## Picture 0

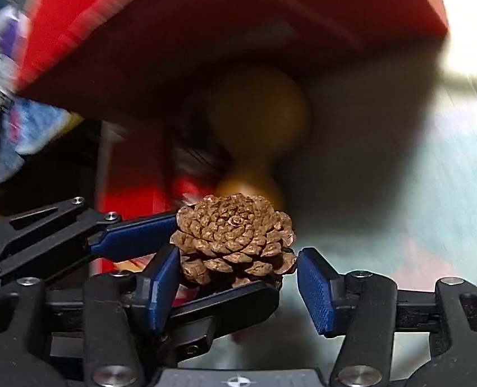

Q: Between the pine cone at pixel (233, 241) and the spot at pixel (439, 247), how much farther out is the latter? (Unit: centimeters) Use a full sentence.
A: The front-to-back separation from the pine cone at pixel (233, 241) back to the spot at pixel (439, 247) is 2.5 cm.
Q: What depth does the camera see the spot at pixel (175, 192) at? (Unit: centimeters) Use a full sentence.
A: The camera is separated from the spot at pixel (175, 192) by 26.1 cm.
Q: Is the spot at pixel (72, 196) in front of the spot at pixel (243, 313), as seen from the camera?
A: no
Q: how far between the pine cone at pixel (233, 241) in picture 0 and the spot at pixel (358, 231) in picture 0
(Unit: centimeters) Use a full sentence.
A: Measured in 3D, the distance from the pine cone at pixel (233, 241) in picture 0 to the spot at pixel (358, 231) in picture 0 is 8.8 cm.
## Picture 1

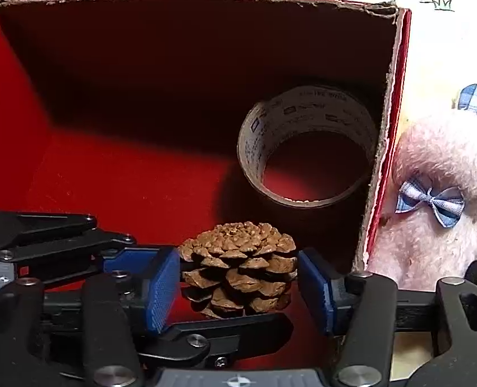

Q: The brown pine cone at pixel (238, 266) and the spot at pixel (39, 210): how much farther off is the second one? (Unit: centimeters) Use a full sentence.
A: Behind the brown pine cone at pixel (238, 266), at a greater camera distance, sits the spot at pixel (39, 210), by 19.6 cm.
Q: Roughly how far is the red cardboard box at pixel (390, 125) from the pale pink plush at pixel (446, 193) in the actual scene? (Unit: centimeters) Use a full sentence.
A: Measured in 3D, the distance from the red cardboard box at pixel (390, 125) to the pale pink plush at pixel (446, 193) is 8.2 cm.
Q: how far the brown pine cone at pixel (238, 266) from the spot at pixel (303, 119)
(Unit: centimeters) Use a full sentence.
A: Measured point to point, the brown pine cone at pixel (238, 266) and the spot at pixel (303, 119) are 16.6 cm apart.
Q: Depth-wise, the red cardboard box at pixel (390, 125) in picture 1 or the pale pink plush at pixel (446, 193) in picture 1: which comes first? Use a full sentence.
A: Weighing the red cardboard box at pixel (390, 125) in picture 1 against the pale pink plush at pixel (446, 193) in picture 1 for camera distance, the nearer is the red cardboard box.
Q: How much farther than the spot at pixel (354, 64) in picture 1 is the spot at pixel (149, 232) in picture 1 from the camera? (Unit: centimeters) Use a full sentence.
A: The additional distance from the camera to the spot at pixel (149, 232) in picture 1, beyond the spot at pixel (354, 64) in picture 1, is 8.7 cm.
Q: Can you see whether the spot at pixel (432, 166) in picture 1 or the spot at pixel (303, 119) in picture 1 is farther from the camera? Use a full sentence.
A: Of the spot at pixel (432, 166) in picture 1 and the spot at pixel (303, 119) in picture 1, the one farther from the camera is the spot at pixel (303, 119) in picture 1.
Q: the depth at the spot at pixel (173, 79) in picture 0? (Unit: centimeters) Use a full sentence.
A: The spot at pixel (173, 79) in picture 0 lies at roughly 26.5 cm from the camera.
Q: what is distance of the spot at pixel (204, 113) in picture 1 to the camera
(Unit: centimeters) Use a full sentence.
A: The spot at pixel (204, 113) in picture 1 has a depth from the camera of 32.4 cm.
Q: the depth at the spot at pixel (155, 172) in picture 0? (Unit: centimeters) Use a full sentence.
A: The depth of the spot at pixel (155, 172) in picture 0 is 27.9 cm.
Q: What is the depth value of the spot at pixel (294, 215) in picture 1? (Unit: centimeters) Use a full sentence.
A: The spot at pixel (294, 215) in picture 1 has a depth from the camera of 23.3 cm.
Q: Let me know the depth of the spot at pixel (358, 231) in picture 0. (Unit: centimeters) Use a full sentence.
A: The distance from the camera to the spot at pixel (358, 231) in picture 0 is 21.7 cm.
